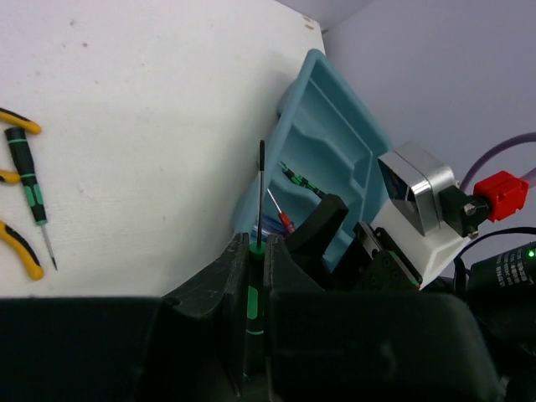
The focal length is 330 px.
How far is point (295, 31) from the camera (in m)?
0.70
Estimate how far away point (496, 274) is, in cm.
20.1
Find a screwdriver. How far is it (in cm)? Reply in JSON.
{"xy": [15, 134], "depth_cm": 31.4}
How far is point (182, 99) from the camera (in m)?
0.47
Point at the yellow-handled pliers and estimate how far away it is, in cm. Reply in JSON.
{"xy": [10, 236], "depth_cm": 29.9}
